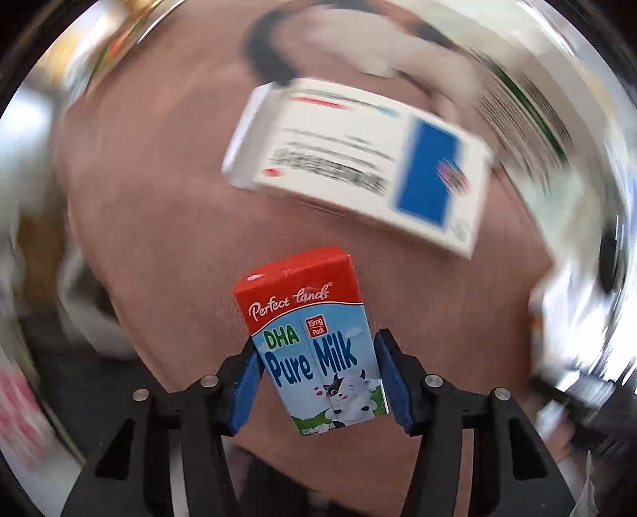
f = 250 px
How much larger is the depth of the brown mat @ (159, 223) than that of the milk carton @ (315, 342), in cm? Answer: 4.2 cm
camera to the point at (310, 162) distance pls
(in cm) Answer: 12.0 cm
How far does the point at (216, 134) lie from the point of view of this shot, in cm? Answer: 13.4 cm
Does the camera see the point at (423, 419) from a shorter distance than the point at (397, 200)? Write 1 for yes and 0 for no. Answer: 1
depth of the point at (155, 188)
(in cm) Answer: 13.8 cm
